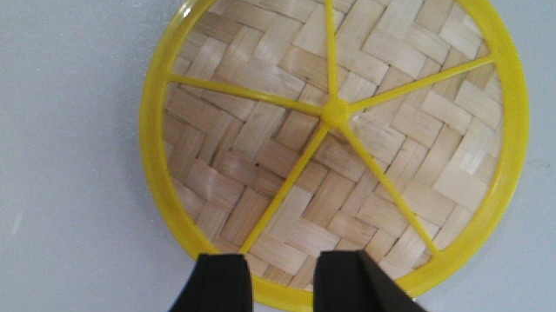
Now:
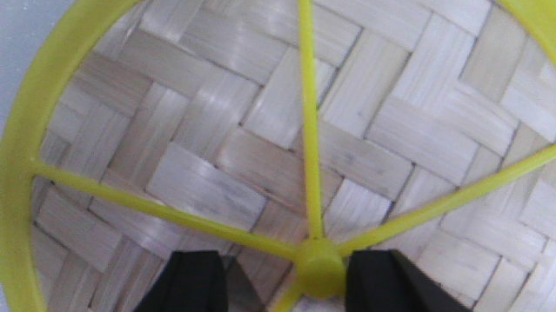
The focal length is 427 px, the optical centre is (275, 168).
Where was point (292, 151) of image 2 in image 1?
[321, 57]
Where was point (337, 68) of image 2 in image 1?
[345, 14]
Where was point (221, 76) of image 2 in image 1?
[280, 20]
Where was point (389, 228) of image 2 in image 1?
[376, 99]
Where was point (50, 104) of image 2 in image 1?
[182, 40]
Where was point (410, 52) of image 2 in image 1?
[386, 6]
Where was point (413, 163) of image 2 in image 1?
[389, 65]
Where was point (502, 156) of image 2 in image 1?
[441, 64]
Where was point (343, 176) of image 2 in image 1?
[349, 71]
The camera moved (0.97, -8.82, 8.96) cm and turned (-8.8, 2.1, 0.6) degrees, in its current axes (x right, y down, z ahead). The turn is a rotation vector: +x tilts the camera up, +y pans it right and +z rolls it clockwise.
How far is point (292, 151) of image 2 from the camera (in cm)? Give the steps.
In image 1: (321, 57)
Lens distortion: small
Without the rotation = (321, 57) rotated by (8.8, -2.1, -0.6) degrees = (306, -16)
Shift in y = -16 - 151 = -167 px
Pixels from centre = -16 - 168 = -184 px
Depth = (focal length × move down - pixels from centre × move ahead) / shift = (427 × (-8.82) - (-184) × 8.96) / (-167) = (-3766.14 - (-1648.64)) / (-167) = -2117.5 / (-167) = 12.7 cm
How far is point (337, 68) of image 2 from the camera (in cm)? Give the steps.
In image 1: (345, 14)
Lens distortion: small
Without the rotation = (345, 14) rotated by (8.8, -2.1, -0.6) degrees = (331, -65)
Shift in y = -65 - 68 = -133 px
Pixels from centre = -65 - 168 = -233 px
Depth = (focal length × move down - pixels from centre × move ahead) / shift = (427 × (-8.82) - (-233) × 8.96) / (-133) = (-3766.14 - (-2087.68)) / (-133) = -1678.46 / (-133) = 12.6 cm
